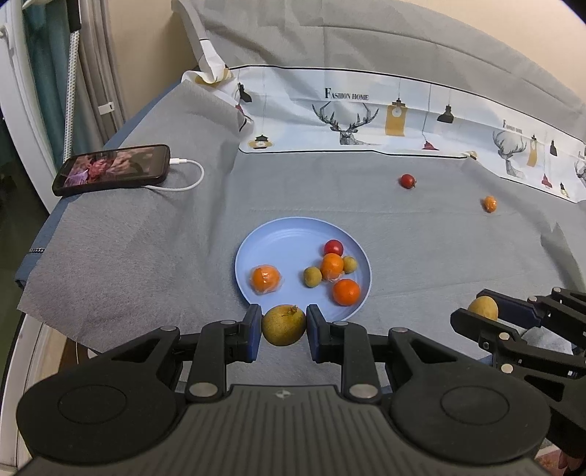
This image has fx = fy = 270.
1. Do you think the phone at (x=111, y=169) or the red fruit at (x=407, y=181) is closer to the camera?
A. the red fruit
B. the phone
B. the phone
2. How much distance separates the camera from the yellow-green round fruit at (x=284, y=324)?
A. 14.7 in
B. 7.3 in
C. 5.1 in
D. 10.3 in
C. 5.1 in
3. Measure how far the red fruit at (x=407, y=181) and the phone at (x=111, y=169) are from each other.
A. 5.7 in
B. 21.9 in
C. 11.1 in
D. 2.9 in
B. 21.9 in
4. Is the camera more than 40 in away from the printed white sheet at (x=366, y=110)?
A. Yes
B. No
B. No
5. Could you check if the light blue plate at (x=264, y=253) is closer to the camera than 8 in?
A. Yes
B. No
B. No
6. distance camera point (x=117, y=363)
A. 1.3 in
B. 2.5 in
B. 2.5 in
7. Next: point (x=285, y=330) or point (x=245, y=463), which is closer to the camera?
A. point (x=285, y=330)
B. point (x=245, y=463)
B. point (x=245, y=463)
